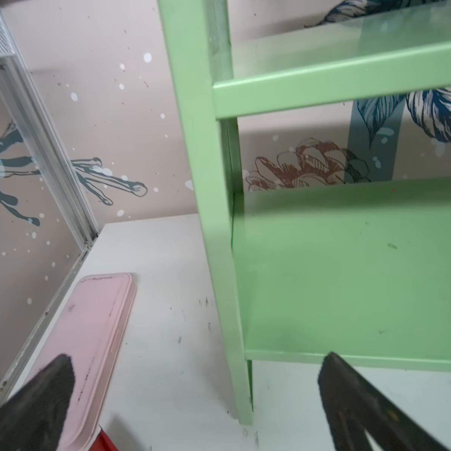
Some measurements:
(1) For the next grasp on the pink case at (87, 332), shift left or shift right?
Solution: left
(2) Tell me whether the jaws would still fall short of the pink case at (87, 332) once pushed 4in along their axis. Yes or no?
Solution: Yes.
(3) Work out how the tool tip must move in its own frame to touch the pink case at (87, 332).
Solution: Left by 5.2in, down by 6.7in and forward by 6.3in.
